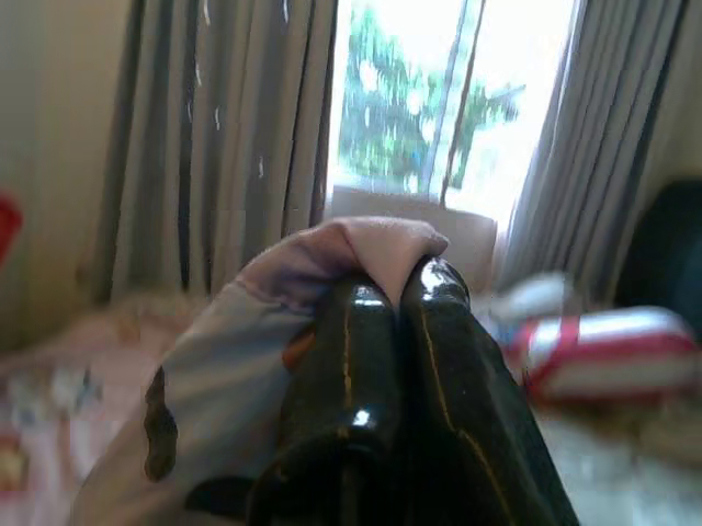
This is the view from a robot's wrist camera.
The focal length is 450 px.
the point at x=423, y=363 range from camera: 6.4cm
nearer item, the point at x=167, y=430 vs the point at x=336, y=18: the point at x=167, y=430
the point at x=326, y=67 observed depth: 135.7cm
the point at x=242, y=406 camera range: 9.6cm
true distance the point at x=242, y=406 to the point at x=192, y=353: 1.7cm
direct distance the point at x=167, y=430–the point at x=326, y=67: 141.4cm
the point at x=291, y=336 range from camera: 10.1cm
